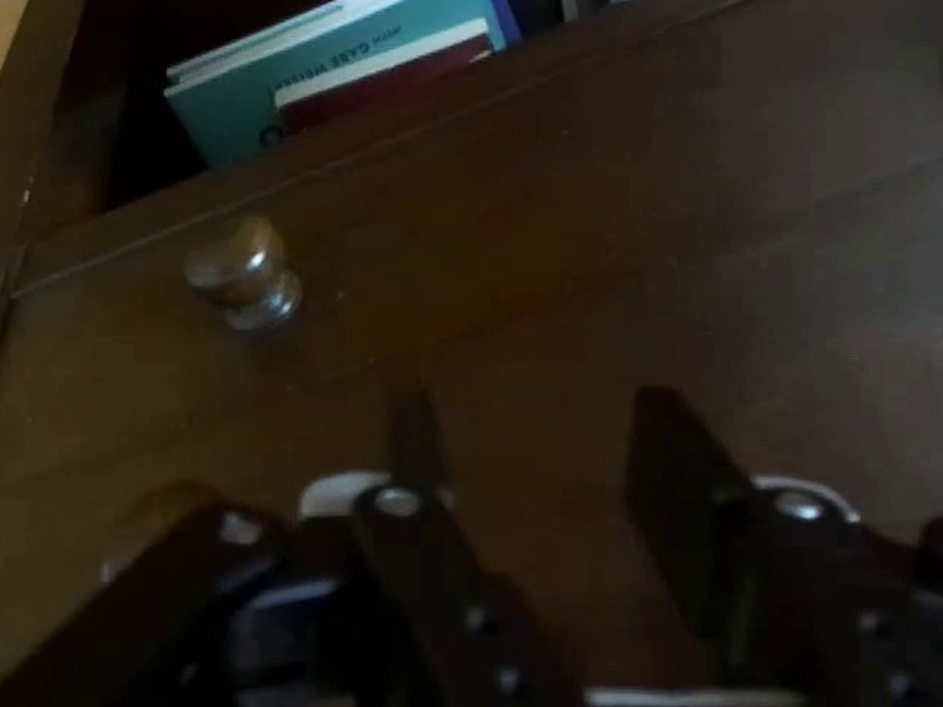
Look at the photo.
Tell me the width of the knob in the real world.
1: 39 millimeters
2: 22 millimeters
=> 2
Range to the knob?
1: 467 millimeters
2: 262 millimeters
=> 2
